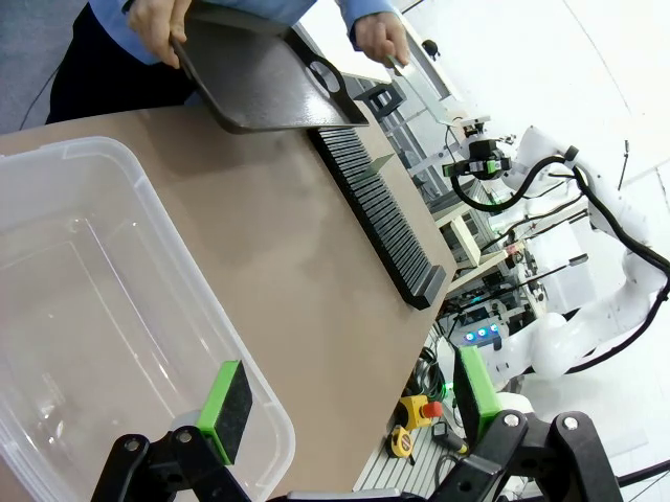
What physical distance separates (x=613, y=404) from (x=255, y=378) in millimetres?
3974

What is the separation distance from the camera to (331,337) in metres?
0.564

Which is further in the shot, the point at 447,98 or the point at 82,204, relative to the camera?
the point at 447,98

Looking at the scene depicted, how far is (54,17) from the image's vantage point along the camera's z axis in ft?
4.064

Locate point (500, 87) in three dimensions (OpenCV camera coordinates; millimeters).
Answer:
(1752, -1791, 3478)

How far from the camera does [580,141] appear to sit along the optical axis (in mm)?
3338

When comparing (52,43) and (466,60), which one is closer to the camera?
(52,43)

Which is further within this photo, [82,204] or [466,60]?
[466,60]

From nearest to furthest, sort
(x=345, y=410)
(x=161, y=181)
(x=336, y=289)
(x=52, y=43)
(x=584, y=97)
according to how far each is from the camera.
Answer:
(x=161, y=181) < (x=345, y=410) < (x=336, y=289) < (x=52, y=43) < (x=584, y=97)

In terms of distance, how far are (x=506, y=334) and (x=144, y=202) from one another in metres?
3.036

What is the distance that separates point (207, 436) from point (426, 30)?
437.1cm

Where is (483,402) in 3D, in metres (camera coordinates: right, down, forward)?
(0.043, 0.042, 0.099)

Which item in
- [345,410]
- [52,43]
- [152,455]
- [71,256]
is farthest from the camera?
[52,43]

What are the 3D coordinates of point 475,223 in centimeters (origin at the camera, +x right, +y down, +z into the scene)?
(96.6, -22.9, 248.2)

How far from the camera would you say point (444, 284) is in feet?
3.286

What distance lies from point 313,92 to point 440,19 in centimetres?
374.2

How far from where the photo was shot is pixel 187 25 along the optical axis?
1.460 feet

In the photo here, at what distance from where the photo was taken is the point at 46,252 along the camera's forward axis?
285mm

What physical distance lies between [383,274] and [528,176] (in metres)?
0.431

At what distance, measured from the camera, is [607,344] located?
3177mm

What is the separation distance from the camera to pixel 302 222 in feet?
2.049

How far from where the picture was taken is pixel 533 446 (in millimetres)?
82

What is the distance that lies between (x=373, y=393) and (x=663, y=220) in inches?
179.54
